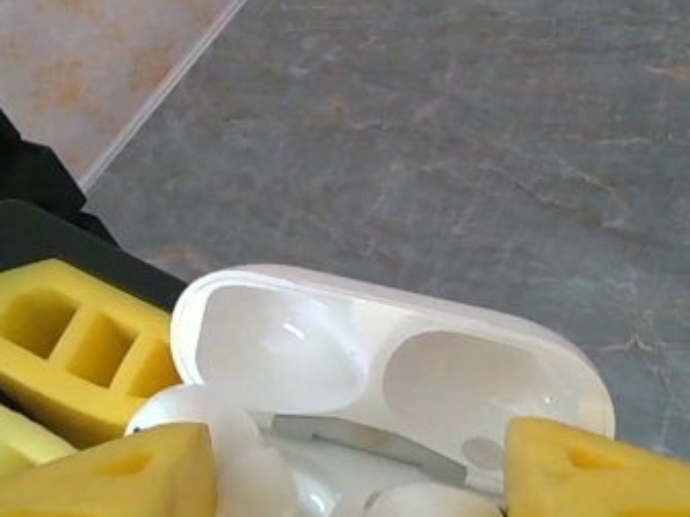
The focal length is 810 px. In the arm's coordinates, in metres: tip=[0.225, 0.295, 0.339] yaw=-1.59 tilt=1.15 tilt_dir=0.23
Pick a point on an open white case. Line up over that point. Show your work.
Open white case: at (387, 358)
Spot straight below the gripper: (396, 477)
Gap right in the picture ≈ 0.002 m
Gap up in the picture ≈ 0.013 m
Picture right, in the arm's axes = (cos(yaw), sin(yaw)) = (cos(-1.59), sin(-1.59)) = (-0.019, -1.000)
Picture up, in the arm's axes = (-sin(yaw), cos(yaw)) = (1.000, -0.019)
Move = gap right * picture right + gap up * picture up = 0.002 * (-0.019, -1.000) + 0.013 * (1.000, -0.019) = (0.013, -0.002) m
Target = tip + move = (0.225, 0.295) + (0.013, -0.002) = (0.238, 0.293) m
Length of the move = sqrt(0.013^2 + (-0.002)^2) = 0.013 m
Lined up already (within 0.02 m)? 0.013 < 0.02, so yes
